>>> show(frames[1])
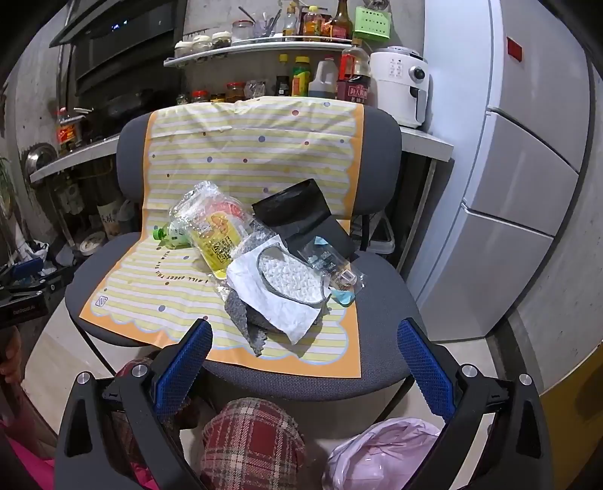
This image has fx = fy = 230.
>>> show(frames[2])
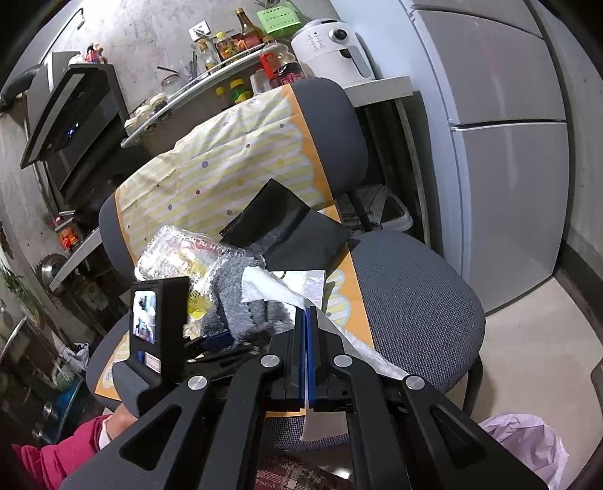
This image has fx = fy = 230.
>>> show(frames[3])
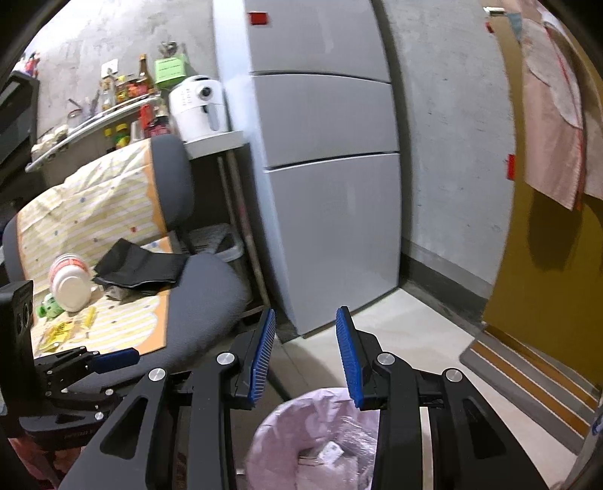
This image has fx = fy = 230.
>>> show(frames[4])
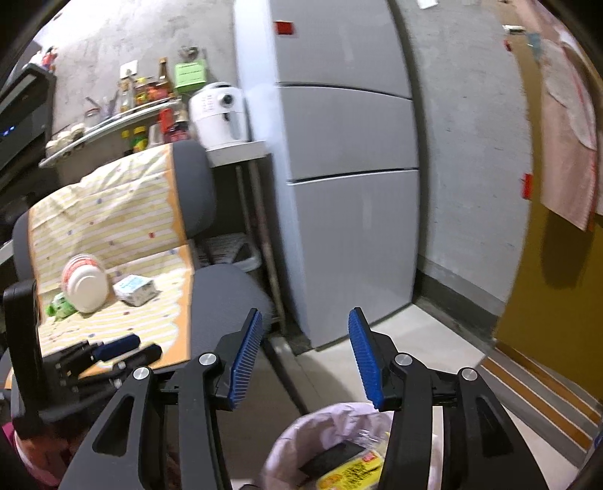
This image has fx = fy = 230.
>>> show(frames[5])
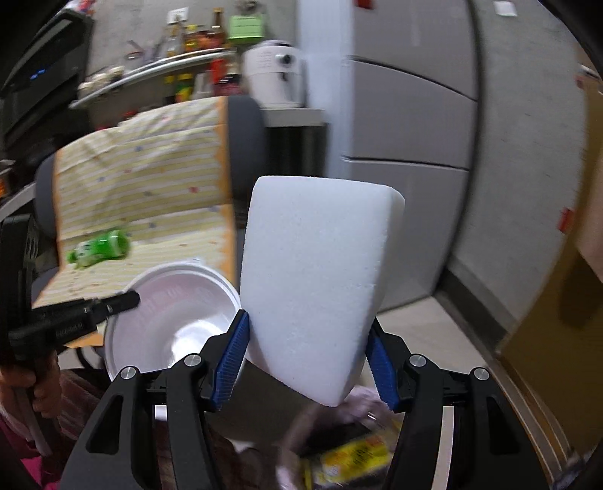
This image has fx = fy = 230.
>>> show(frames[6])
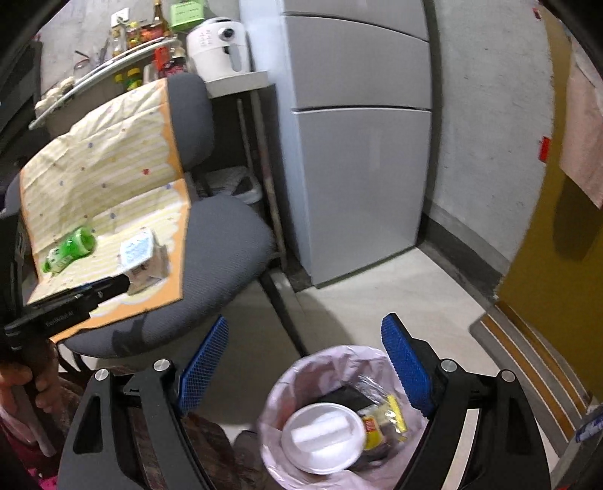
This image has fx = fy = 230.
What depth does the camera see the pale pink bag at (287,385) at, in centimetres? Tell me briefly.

It's 33.9cm away.

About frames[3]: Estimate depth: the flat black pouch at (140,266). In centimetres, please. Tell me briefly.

I'd say 43.8cm.

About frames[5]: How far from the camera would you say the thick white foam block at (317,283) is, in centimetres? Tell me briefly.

9.7cm or so.

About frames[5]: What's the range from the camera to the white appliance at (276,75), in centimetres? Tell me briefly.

Around 62.3cm.

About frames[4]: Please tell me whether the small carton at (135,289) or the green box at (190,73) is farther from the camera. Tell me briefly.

The green box, it's more distant.

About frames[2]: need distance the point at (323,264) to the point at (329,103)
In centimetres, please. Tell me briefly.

roughly 32.3cm

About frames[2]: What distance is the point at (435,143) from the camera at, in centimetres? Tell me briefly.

The camera is 46.4cm from the point at (435,143).

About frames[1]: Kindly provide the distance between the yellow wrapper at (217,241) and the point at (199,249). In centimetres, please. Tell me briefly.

Straight line: 3.7cm.

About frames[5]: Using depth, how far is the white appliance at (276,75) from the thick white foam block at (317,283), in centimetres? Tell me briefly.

Approximately 83.4cm.

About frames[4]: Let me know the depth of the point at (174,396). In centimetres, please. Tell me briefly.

I'd estimate 6.2cm.

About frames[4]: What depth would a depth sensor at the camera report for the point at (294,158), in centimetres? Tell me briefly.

The point at (294,158) sits about 55.8cm away.

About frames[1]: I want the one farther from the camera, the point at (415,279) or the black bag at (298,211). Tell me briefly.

The point at (415,279) is more distant.

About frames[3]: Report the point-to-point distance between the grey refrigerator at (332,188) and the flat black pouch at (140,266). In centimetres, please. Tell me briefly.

Close to 56.1cm.

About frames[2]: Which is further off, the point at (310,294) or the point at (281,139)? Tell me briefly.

Probably the point at (281,139).

